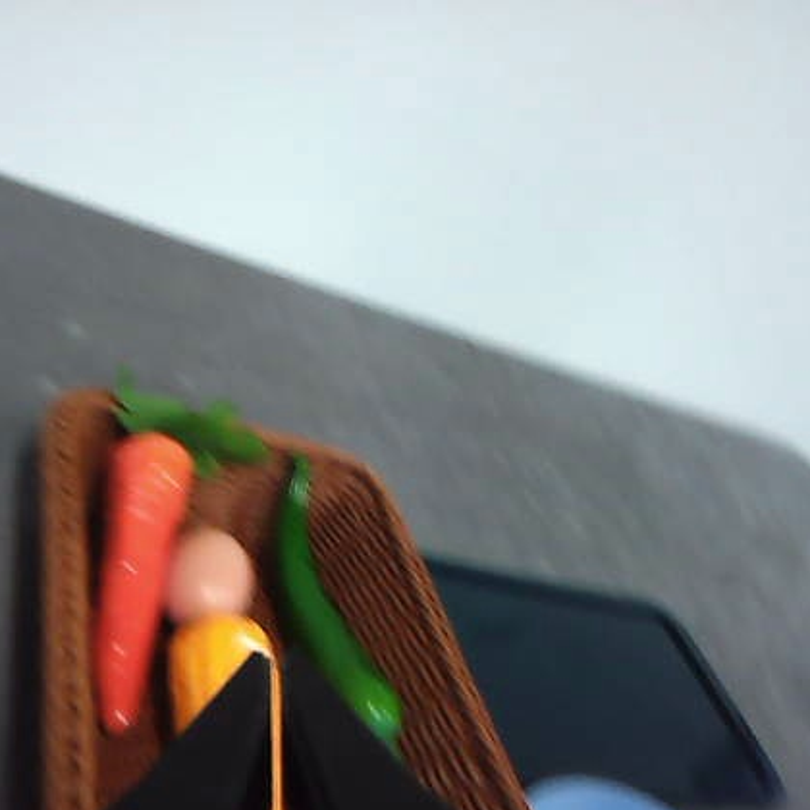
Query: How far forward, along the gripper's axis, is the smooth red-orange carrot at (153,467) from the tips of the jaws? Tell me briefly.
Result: Something like 11.0 inches.
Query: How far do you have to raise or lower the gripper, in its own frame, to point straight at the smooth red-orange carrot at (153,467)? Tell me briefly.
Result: Move the gripper 2.9 inches down.
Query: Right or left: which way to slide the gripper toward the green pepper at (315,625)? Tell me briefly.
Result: The green pepper at (315,625)? right.
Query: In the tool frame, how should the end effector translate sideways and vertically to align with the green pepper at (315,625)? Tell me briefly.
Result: Move the gripper 0.7 inches right and 6.0 inches down.
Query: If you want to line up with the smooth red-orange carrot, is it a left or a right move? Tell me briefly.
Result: That's left.
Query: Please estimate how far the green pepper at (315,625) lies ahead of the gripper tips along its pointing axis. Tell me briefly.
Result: 10.5 inches.
